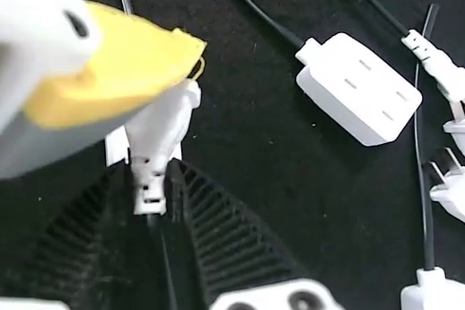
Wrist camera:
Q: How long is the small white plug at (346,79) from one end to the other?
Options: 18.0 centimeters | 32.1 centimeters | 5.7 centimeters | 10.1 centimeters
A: 5.7 centimeters
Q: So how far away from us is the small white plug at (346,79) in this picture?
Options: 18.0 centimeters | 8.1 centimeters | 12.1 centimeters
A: 18.0 centimeters
